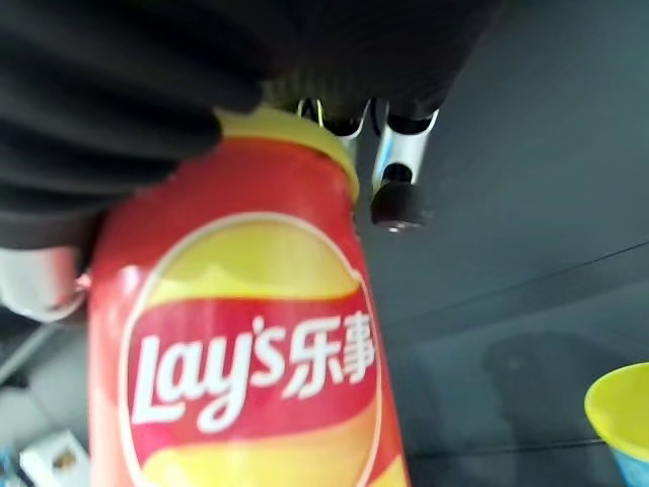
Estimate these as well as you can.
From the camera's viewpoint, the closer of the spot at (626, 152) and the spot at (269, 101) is the spot at (269, 101).
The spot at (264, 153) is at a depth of 7 cm.
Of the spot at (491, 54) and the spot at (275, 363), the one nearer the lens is the spot at (275, 363).
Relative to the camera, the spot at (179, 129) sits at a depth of 5 cm.
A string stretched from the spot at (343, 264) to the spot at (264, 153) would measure 3 cm.
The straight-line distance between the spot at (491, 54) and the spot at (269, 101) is 28 cm.
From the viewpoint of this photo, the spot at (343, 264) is 8 cm away.
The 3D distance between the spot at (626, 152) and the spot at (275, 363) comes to 33 cm.
